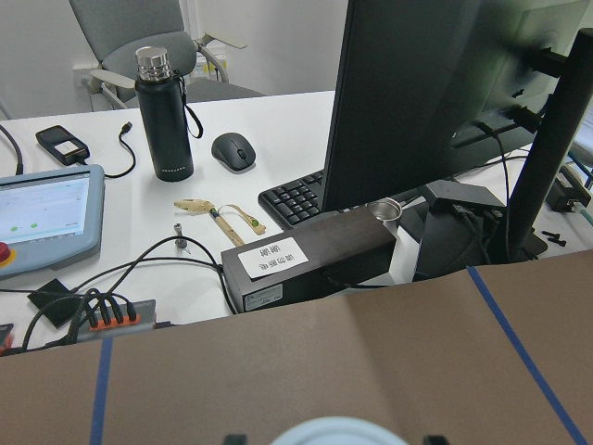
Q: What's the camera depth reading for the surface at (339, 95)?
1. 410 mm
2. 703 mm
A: 1. 410 mm
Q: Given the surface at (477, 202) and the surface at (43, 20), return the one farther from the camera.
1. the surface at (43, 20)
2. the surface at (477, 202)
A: 1. the surface at (43, 20)
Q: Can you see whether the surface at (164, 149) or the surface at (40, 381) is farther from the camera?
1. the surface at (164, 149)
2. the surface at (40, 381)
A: 1. the surface at (164, 149)
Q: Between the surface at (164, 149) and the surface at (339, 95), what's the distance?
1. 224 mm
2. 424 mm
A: 2. 424 mm
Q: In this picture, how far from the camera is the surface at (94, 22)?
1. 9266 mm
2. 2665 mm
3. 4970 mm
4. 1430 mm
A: 4. 1430 mm
